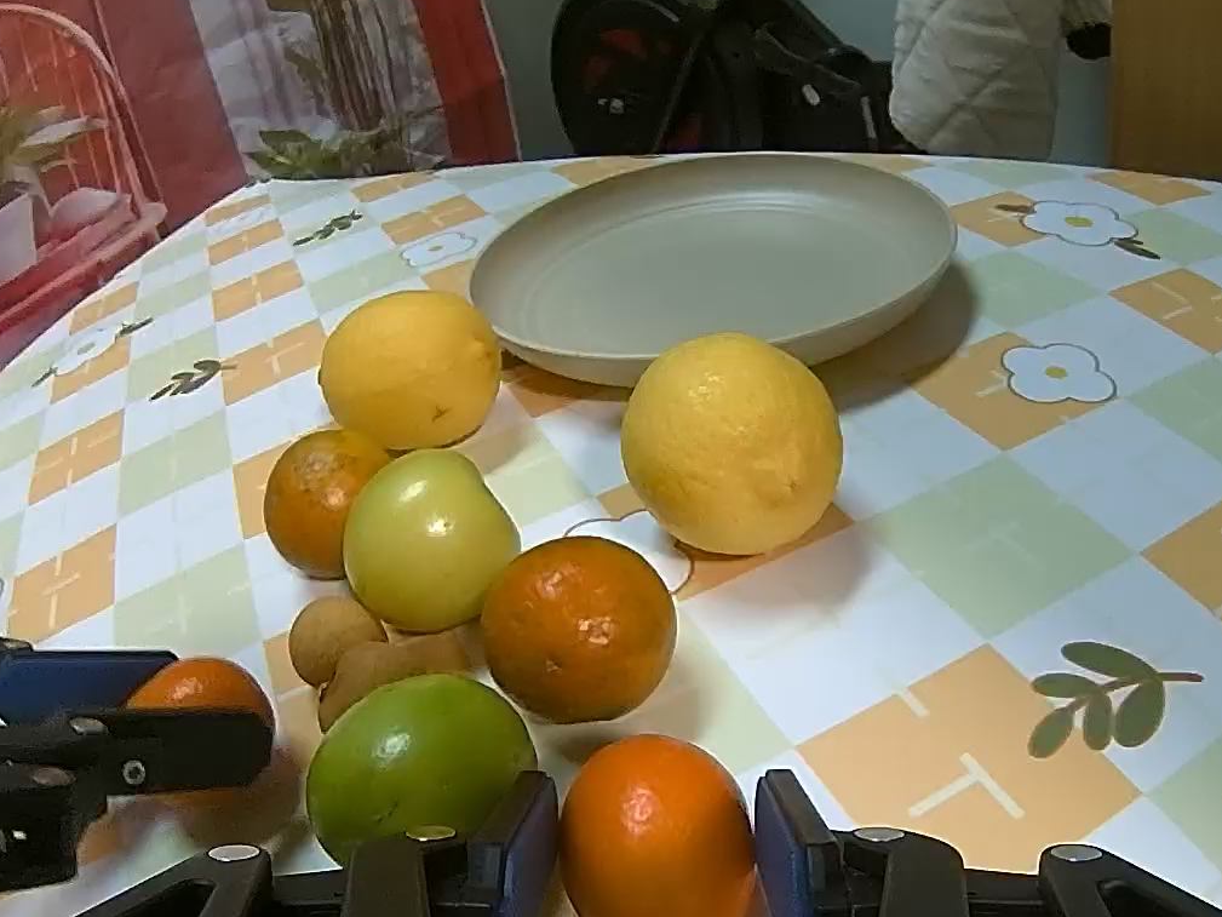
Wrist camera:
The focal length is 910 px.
Of the beige plate seen at 808,253 and the yellowish fruit seen at 734,451, the lower depth value goes to the yellowish fruit.
In reality, the yellowish fruit seen at 734,451 is 5.6 centimeters wide.
From where the picture was taken, the green fruit seen at 431,751 is about 16.7 centimeters away.
